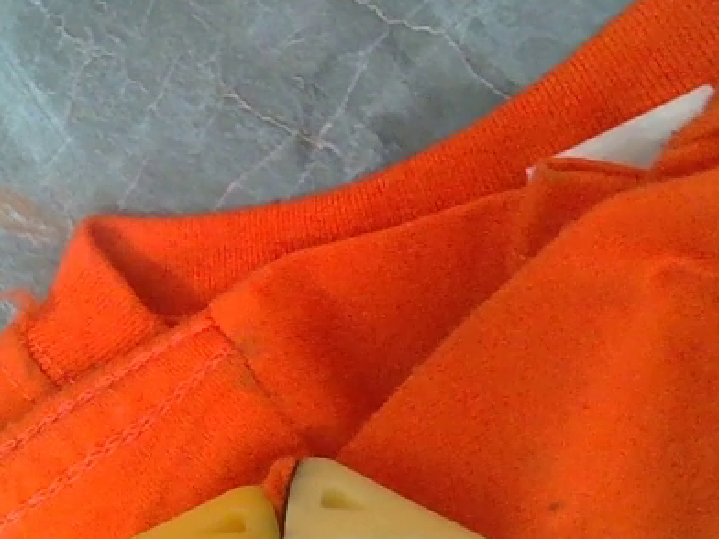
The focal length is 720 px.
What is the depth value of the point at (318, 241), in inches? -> 4.6 inches.
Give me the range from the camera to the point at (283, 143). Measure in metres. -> 0.119 metres.
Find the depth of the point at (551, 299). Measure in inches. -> 3.6 inches.
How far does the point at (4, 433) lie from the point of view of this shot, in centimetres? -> 10.1 centimetres.
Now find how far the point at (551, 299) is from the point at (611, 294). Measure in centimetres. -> 0.7 centimetres.
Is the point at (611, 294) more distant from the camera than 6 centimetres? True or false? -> True.
